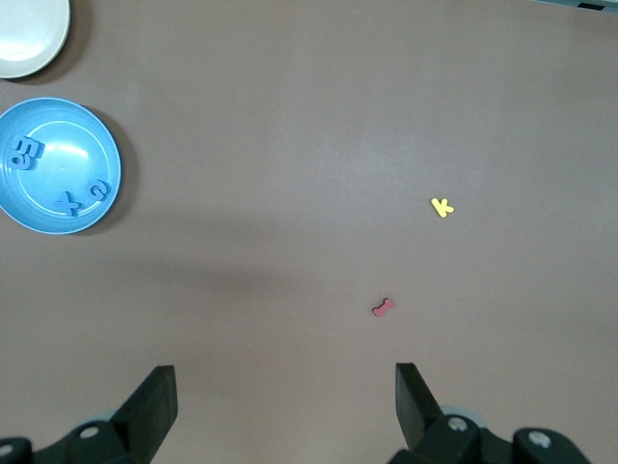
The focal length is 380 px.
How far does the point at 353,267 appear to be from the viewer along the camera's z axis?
595mm

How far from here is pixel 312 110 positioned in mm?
568

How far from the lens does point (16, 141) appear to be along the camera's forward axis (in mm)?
554

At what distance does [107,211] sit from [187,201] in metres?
0.116

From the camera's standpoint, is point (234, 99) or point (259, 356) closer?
point (234, 99)

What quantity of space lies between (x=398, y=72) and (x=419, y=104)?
58mm

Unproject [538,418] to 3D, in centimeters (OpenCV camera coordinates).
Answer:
(38.6, 31.3, 62.8)

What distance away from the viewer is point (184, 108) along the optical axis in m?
0.564

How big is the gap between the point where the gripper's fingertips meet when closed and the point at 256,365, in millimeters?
479

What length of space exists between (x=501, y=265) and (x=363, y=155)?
0.935ft

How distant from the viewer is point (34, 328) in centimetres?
59.7

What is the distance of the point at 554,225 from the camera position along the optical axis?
0.593 m

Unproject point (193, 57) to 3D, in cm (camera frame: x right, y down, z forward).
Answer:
(-17.6, -26.4, 55.6)

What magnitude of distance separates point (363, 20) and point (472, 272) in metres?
0.423

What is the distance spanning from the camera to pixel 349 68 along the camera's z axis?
56.2 centimetres

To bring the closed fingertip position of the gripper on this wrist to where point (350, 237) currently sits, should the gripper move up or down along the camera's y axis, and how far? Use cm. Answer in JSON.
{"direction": "up", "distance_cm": 5.4}

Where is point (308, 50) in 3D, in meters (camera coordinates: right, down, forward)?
(-0.004, -0.274, 0.558)

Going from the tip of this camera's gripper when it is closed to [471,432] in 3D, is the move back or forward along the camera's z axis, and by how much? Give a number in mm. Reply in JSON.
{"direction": "back", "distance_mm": 64}

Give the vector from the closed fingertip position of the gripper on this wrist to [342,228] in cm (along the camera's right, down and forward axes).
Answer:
(6.0, -6.8, 42.4)

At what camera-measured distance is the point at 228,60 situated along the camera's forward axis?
55.8cm

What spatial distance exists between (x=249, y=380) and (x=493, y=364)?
0.406 metres

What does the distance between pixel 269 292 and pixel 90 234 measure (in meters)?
0.296

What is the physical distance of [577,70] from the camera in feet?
1.863

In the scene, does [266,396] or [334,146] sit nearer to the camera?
[334,146]

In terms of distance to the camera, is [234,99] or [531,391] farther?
[531,391]
